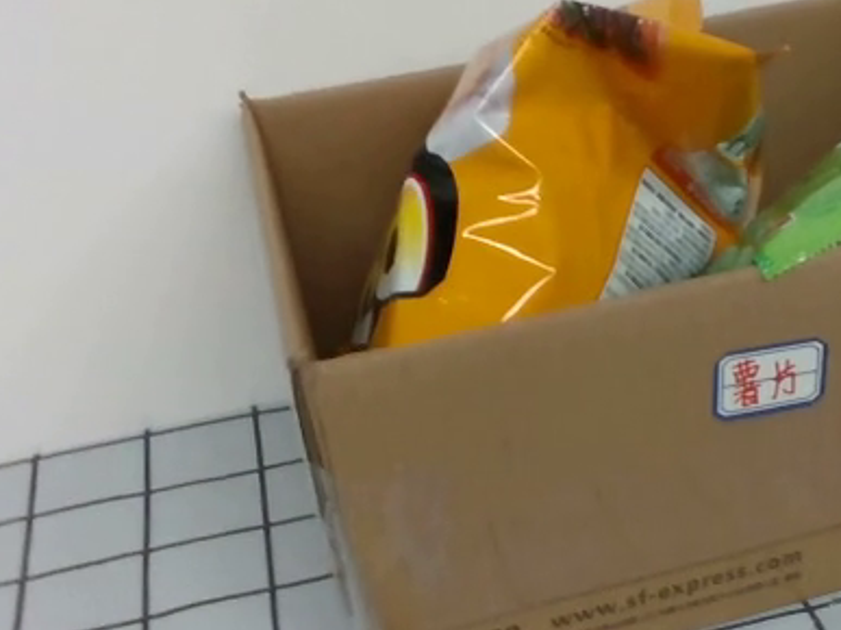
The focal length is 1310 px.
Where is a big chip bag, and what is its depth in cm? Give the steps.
Pixel: (587, 164)
Opposite edges: (401, 192), (758, 109)
Apparent span = sqrt((758 - 401)**2 + (192 - 109)**2) = 367 px
True span ~ 12.9 cm
Distance from the camera = focal length * true span / apparent span = 1310 * 12.9 / 367 = 46.0 cm
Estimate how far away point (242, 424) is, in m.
0.624
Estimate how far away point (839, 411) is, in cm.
43.9
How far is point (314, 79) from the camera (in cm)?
54.9
